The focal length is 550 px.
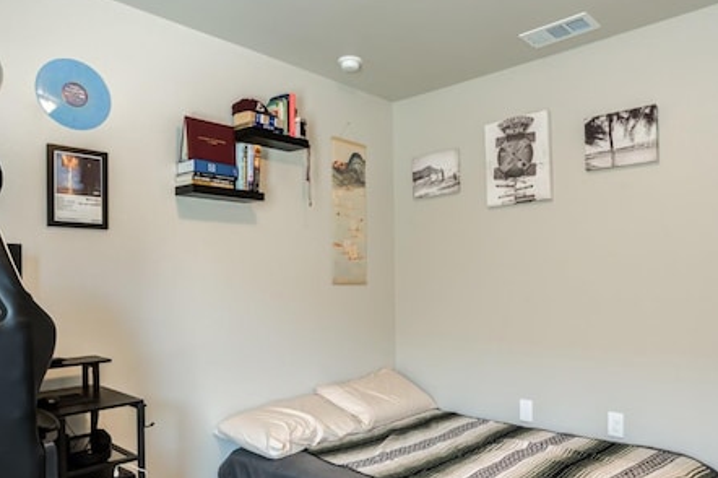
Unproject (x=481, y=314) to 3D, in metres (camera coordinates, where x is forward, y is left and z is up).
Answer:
(3.32, -0.75, -0.47)

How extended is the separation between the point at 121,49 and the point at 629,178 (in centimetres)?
249

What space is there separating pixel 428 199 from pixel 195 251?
5.21ft

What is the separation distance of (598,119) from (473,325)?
4.50 feet

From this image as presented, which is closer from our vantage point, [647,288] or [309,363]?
[647,288]

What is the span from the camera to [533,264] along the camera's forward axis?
3.09 metres

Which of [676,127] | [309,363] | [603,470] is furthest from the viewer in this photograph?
[309,363]

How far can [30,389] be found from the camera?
133 cm

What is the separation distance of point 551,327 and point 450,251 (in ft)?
2.65

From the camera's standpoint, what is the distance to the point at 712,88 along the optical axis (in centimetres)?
252

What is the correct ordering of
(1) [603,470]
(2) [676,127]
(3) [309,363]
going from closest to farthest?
1. (1) [603,470]
2. (2) [676,127]
3. (3) [309,363]

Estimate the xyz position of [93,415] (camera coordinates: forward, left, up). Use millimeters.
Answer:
(2157, 1048, -699)

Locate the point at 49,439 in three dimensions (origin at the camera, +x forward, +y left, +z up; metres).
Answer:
(1.43, 0.81, -0.53)

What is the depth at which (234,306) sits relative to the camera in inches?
113

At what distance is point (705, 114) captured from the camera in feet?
8.31

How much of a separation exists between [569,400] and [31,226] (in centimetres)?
270

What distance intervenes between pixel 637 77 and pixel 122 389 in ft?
9.40

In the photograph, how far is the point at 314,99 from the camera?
10.9ft

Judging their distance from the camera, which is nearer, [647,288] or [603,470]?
[603,470]

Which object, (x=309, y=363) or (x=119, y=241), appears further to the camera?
(x=309, y=363)

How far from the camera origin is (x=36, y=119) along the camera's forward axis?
7.46 feet

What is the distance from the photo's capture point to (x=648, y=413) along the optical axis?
8.63 feet

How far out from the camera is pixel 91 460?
6.35 ft
